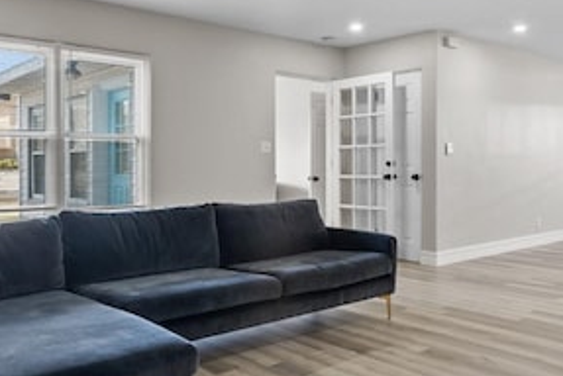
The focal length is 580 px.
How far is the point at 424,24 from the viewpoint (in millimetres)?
6099

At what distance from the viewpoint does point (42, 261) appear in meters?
3.10

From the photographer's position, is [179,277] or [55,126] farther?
[55,126]

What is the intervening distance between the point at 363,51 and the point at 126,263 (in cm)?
464

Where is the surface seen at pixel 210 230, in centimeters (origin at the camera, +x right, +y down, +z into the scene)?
(-48, 28, 397)

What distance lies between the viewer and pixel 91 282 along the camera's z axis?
10.9 feet

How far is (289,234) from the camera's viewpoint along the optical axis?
439cm

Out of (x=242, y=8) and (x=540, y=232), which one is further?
(x=540, y=232)

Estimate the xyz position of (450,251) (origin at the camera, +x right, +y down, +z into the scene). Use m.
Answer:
(1.90, 0.71, 6.51)

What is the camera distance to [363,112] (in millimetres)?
6907

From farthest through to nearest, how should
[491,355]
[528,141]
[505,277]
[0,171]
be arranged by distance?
1. [528,141]
2. [505,277]
3. [0,171]
4. [491,355]

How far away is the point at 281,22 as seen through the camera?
6.01 metres

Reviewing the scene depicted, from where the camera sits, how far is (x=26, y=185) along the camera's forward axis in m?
4.99

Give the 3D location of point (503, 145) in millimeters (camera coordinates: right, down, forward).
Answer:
(2816, -541, 7267)

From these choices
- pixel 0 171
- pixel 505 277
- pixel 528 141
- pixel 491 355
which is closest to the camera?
pixel 491 355

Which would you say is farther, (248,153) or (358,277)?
(248,153)

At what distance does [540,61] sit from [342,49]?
2.84 meters

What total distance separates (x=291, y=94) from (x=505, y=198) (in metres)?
3.20

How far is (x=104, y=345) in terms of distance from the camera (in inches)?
85.5

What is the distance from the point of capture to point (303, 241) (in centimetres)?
447

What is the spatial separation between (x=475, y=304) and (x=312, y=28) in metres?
3.36

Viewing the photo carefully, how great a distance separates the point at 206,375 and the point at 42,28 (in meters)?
3.39

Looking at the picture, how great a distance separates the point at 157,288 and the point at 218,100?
3.30 metres
